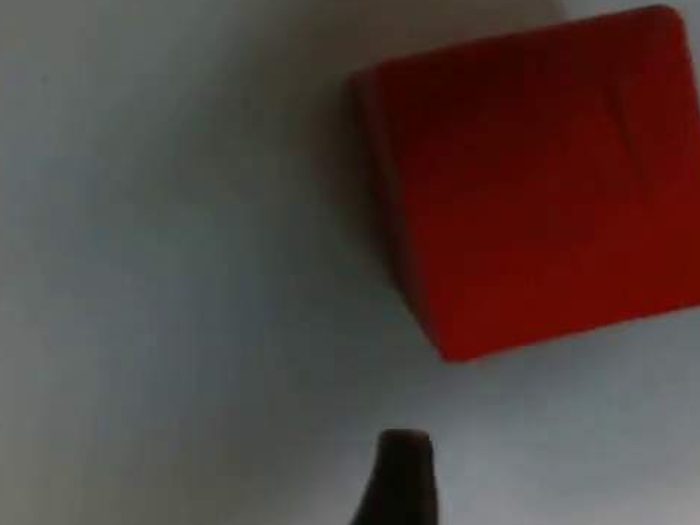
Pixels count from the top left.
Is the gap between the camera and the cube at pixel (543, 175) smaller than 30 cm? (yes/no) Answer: Yes
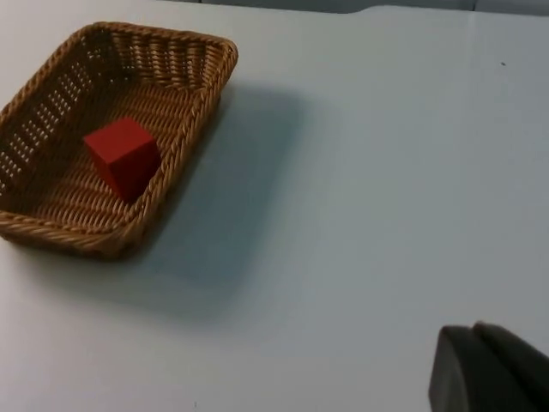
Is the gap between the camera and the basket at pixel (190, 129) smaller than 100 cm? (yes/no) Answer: Yes
